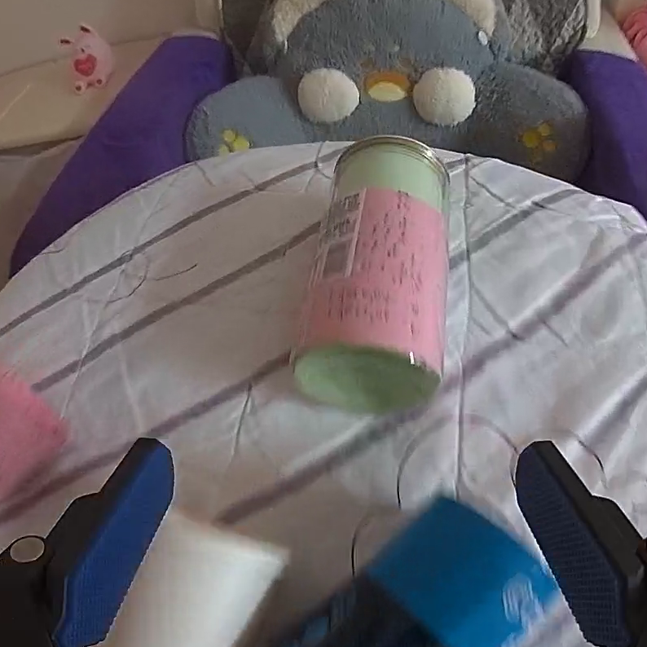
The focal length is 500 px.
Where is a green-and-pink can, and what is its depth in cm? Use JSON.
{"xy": [371, 339], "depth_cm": 19.1}
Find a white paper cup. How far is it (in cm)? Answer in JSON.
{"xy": [204, 578], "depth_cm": 14.8}
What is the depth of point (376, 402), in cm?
23.0
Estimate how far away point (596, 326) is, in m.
0.25
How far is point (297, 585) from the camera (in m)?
0.20
